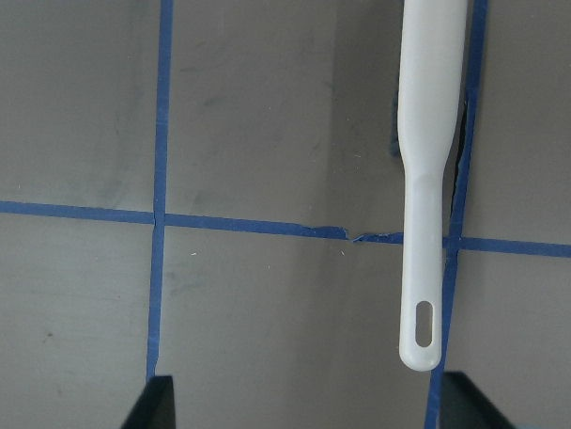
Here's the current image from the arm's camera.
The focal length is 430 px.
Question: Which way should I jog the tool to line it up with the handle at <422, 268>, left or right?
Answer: Right

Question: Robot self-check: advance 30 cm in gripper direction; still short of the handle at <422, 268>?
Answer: Nope

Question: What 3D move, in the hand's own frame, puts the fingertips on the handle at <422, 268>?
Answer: 8.1 cm right, then 2.2 cm up, then 11.4 cm forward

